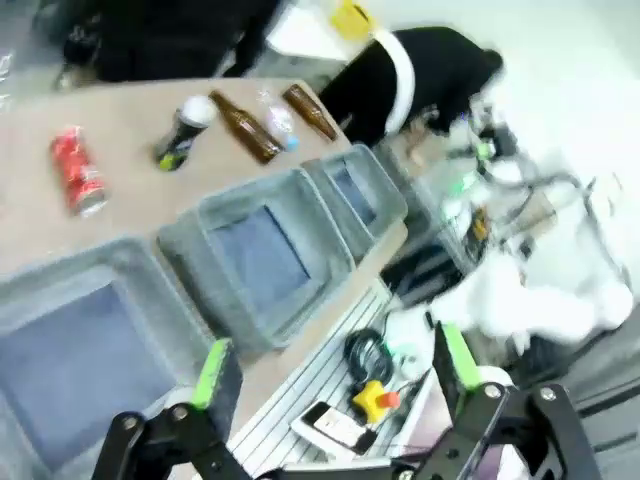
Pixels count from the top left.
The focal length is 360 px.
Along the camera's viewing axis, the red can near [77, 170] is 0.40m out.
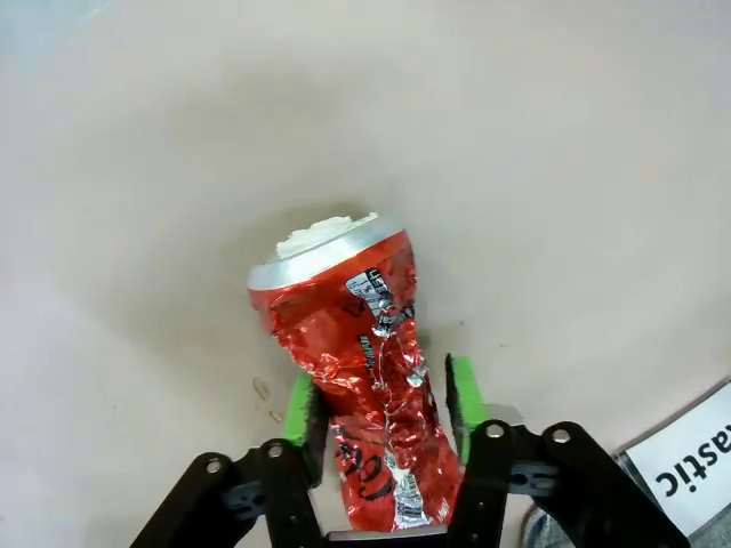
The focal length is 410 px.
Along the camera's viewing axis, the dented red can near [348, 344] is 0.12m out.
